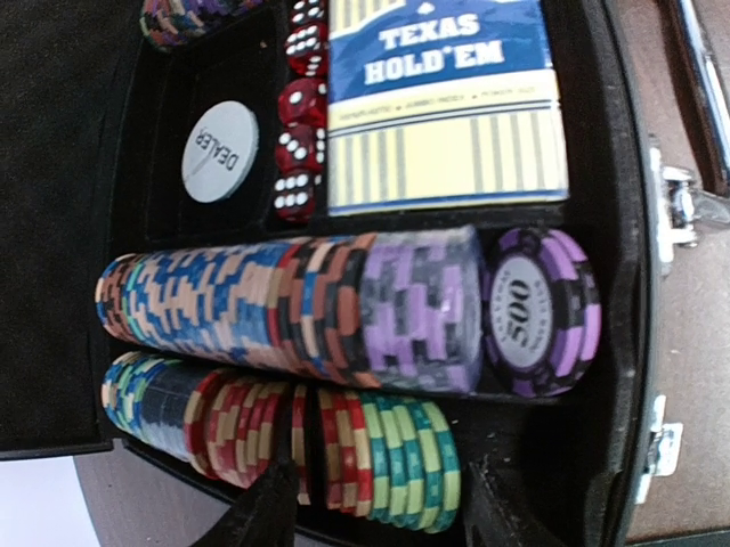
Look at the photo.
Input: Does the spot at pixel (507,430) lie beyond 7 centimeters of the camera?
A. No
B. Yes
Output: B.
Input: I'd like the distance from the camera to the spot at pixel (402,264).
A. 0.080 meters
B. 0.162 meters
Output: A.
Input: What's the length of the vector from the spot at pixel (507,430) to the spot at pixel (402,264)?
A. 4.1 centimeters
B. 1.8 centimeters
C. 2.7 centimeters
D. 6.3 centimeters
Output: D.
